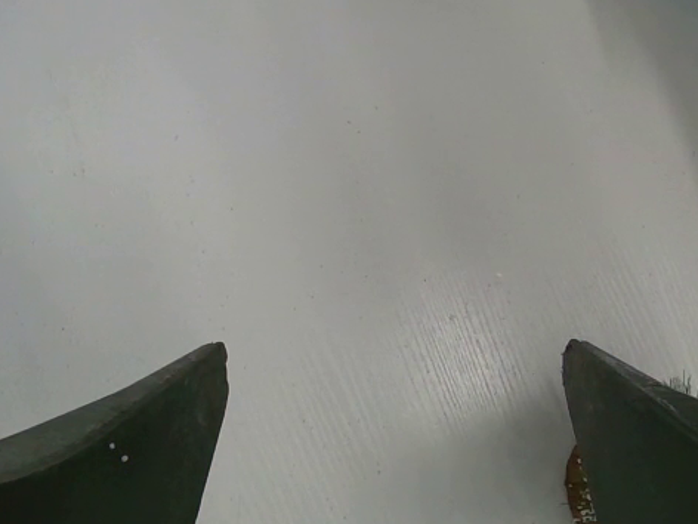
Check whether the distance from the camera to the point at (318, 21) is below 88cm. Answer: yes
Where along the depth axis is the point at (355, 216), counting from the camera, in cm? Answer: The depth of the point at (355, 216) is 34.7cm.
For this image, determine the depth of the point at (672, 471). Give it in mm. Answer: Measured from the camera, the point at (672, 471) is 85mm away.
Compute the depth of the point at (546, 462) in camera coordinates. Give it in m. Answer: The distance from the camera to the point at (546, 462) is 0.345m.
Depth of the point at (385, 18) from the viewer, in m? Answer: The estimated depth of the point at (385, 18) from the camera is 0.374m.
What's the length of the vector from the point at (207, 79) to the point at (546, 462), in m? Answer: The straight-line distance between the point at (207, 79) and the point at (546, 462) is 0.306m.
